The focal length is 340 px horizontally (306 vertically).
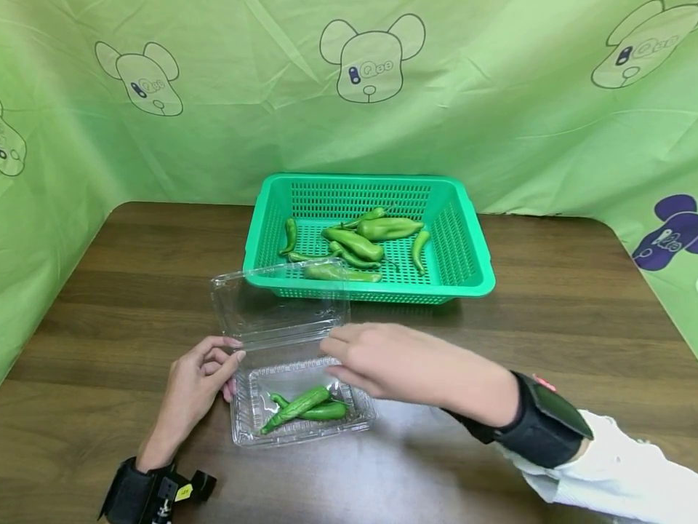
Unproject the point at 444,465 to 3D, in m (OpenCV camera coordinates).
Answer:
(0.113, 0.275, 0.431)

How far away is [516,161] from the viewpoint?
1.949ft

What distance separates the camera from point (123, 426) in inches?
16.29

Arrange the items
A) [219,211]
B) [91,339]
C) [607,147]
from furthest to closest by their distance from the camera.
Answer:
1. [219,211]
2. [607,147]
3. [91,339]

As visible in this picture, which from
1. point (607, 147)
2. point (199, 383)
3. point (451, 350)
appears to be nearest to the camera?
point (451, 350)

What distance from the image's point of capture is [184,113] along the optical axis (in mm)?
484

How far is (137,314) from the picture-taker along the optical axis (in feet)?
1.691

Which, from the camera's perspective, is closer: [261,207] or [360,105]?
[360,105]

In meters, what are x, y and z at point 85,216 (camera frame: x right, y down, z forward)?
(-0.482, -0.094, 0.557)

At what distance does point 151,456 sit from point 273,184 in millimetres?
461

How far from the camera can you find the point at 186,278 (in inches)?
22.18

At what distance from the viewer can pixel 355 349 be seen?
30.0cm

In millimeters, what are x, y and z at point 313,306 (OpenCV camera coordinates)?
(-50, 70, 473)

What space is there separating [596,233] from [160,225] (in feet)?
2.742

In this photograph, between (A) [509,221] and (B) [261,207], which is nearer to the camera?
(B) [261,207]

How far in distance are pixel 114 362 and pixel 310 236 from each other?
15.65 inches

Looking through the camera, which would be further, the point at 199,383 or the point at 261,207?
the point at 261,207

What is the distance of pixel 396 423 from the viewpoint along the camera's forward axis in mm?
454

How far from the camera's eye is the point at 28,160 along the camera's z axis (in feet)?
1.394

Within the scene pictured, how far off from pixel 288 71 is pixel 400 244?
0.364m

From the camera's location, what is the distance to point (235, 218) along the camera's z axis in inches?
26.71

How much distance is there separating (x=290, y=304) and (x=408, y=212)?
1.034 feet

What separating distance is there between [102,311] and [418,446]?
0.525 meters
